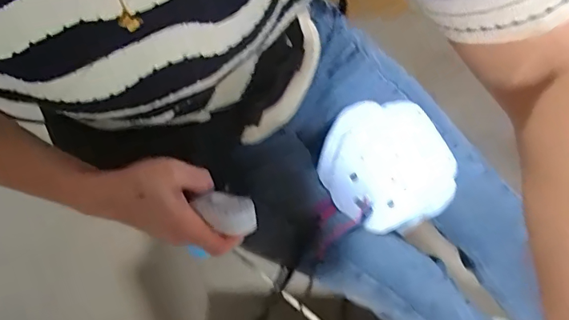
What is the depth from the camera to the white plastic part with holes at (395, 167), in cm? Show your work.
Edge pixels: (316, 169), (457, 169)
Actual size parallel to the image plane: about 16.9 cm
Size in the image = 457 - 316 = 141 px
Focal length: about 480 px
Distance from the camera = focal length * actual size / size in the image = 480 * 16.9 / 141 = 57.5 cm
